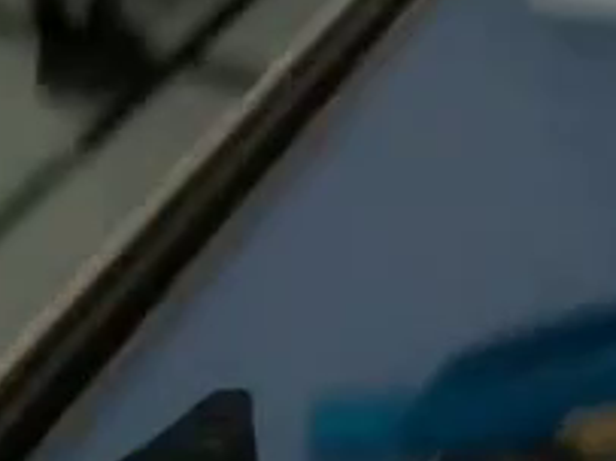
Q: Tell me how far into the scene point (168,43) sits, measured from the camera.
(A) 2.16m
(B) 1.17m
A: A
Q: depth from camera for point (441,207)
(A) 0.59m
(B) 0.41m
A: B
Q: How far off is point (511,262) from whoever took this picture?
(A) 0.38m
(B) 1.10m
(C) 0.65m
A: A
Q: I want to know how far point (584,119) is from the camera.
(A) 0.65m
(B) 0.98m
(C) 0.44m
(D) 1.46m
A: C
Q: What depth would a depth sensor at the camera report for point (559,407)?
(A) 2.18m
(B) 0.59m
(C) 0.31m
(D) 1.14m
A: C
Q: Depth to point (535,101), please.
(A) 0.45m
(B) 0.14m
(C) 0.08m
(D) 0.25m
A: A
